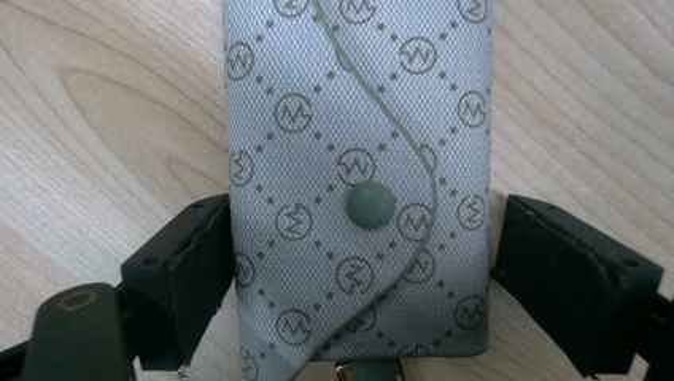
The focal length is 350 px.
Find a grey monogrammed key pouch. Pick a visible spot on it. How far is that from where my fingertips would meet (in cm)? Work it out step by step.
Where the fingertips would meet: pixel (363, 210), depth: about 11.2 cm
Grey monogrammed key pouch: pixel (358, 75), depth: about 7.5 cm
Ahead = object depth - fingertip depth = 7.5 - 11.2 = -3.7 cm
Right of the fingertips: about -0.4 cm
Down from the fingertips: about -3.1 cm
Straight-line distance = sqrt(ahead^2 + right^2 + down^2) = sqrt((-3.7)^2 + (-0.4)^2 + (-3.1)^2) = 4.8 cm
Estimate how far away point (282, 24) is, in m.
0.07
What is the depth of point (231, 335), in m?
0.10
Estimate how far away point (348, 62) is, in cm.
7.4
